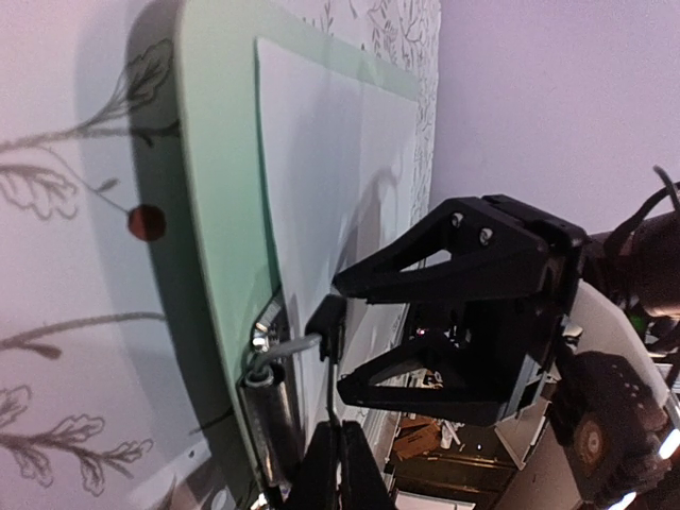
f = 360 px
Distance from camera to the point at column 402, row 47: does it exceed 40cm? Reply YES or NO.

NO

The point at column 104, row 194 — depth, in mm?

I'd say 41mm.

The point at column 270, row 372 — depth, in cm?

Its depth is about 6.4cm.

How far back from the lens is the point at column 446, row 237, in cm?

16.2cm.

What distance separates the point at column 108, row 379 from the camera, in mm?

Around 44mm.

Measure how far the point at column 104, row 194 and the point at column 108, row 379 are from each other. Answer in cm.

approx 2.7cm

